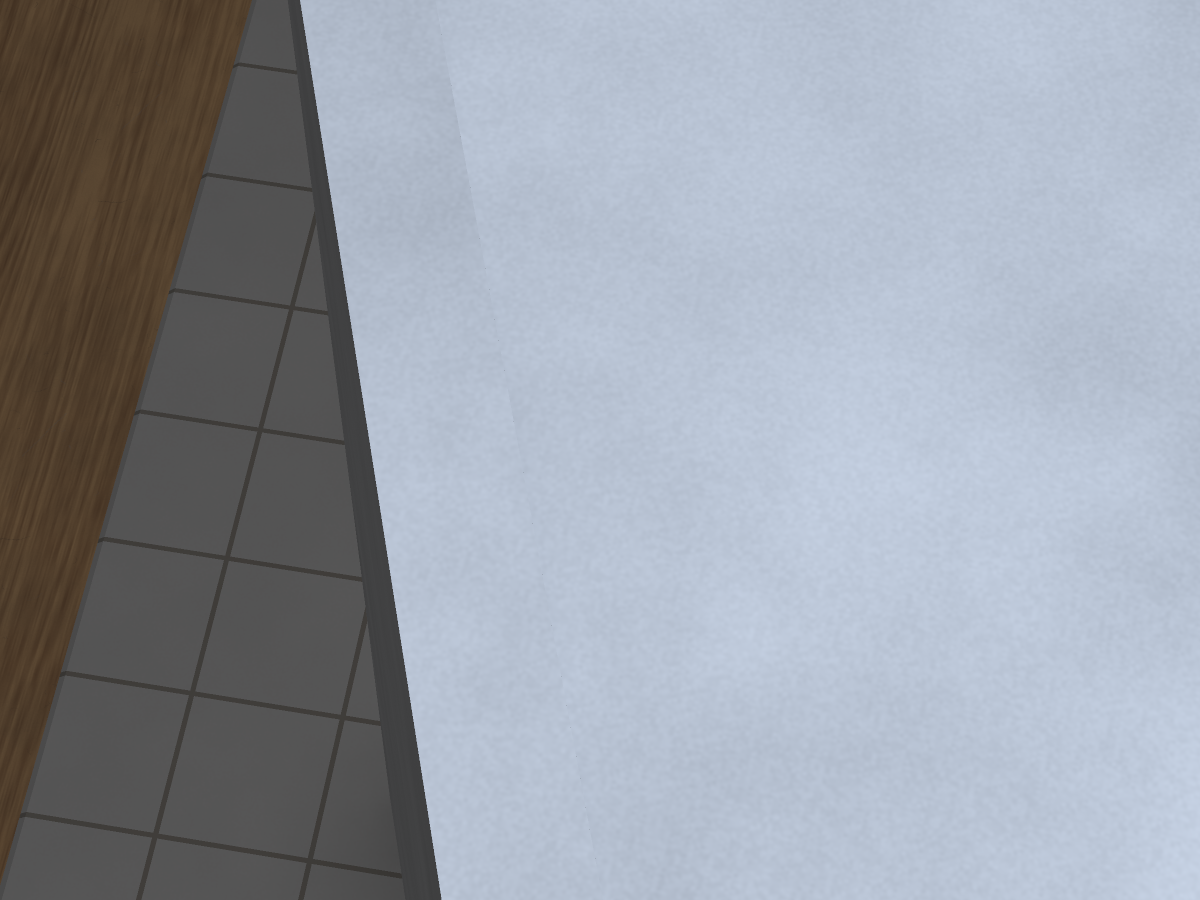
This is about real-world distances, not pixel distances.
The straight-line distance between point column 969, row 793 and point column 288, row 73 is 61.7cm.
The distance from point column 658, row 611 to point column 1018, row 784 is 4.3cm.
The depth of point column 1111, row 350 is 32.8cm.
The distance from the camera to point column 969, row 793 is 30.1cm.
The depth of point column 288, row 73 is 88.4cm.
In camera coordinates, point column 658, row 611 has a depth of 31.1cm.
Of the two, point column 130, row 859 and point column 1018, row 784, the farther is point column 130, row 859.
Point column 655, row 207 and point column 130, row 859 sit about 46.1cm from each other.
